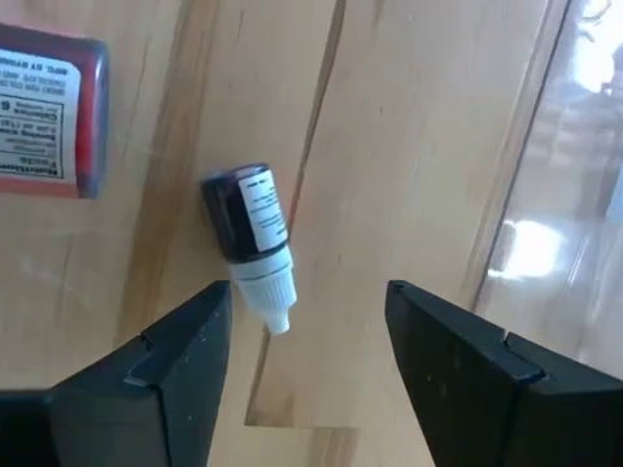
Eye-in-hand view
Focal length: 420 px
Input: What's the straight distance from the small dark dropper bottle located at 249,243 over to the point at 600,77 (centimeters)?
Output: Looks like 16.0 centimeters.
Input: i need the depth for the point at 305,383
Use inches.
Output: I'd estimate 5.6 inches.
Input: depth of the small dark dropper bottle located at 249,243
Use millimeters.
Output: 110 millimeters or so.
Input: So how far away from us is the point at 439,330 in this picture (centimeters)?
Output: Roughly 8.1 centimeters.
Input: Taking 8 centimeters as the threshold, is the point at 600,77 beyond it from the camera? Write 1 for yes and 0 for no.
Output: 1
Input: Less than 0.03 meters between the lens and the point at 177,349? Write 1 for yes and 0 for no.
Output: 0
